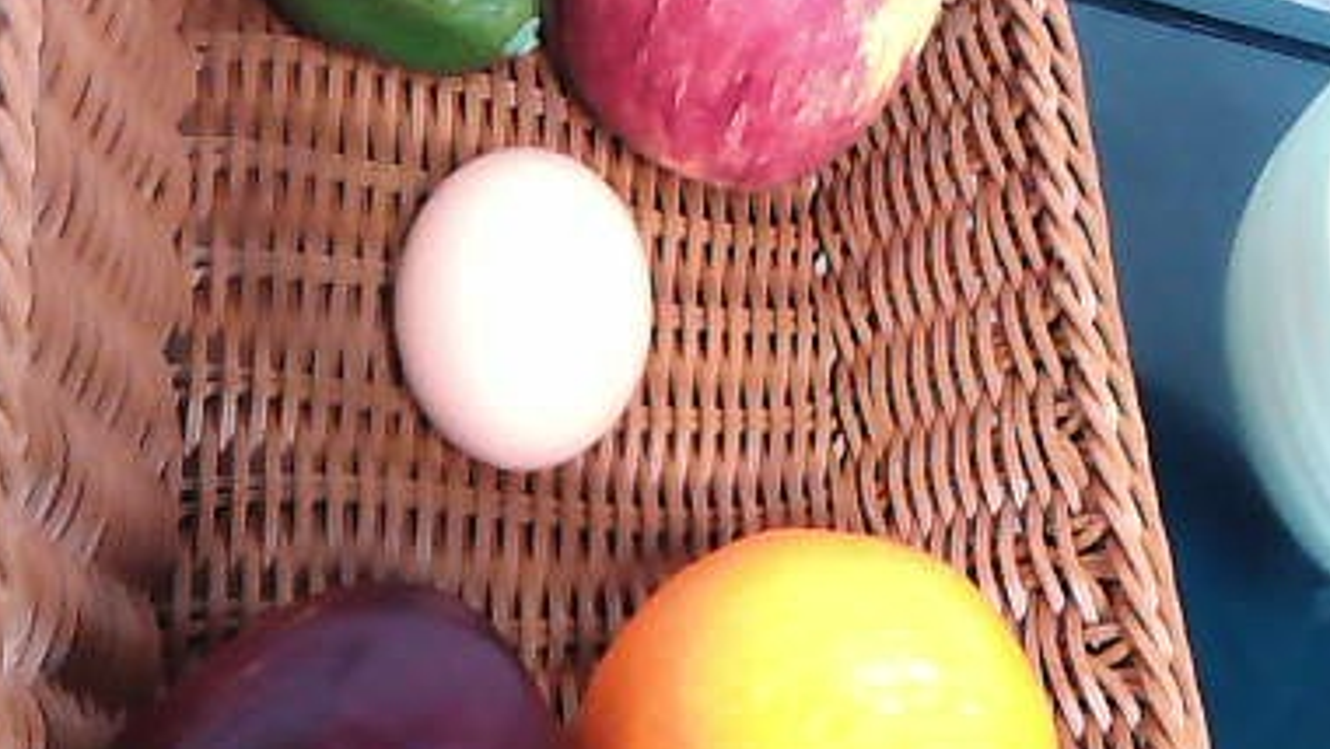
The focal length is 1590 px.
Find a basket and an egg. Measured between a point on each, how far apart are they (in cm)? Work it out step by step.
Basket: pixel (169, 435), depth ≈ 26.7 cm
Egg: pixel (519, 302), depth ≈ 26.6 cm
Gap across the image ≈ 6.3 cm
Depth gap = 26.7 - 26.6 = 0.1 cm
Straight-line distance = sqrt(gap across the image^2 + depth gap^2) = sqrt(6.3^2 + 0.1^2) = 6.3 cm
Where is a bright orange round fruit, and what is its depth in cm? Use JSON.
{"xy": [817, 729], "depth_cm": 23.5}
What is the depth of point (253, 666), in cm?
21.1
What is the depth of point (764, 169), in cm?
30.8
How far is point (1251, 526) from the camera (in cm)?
38.3
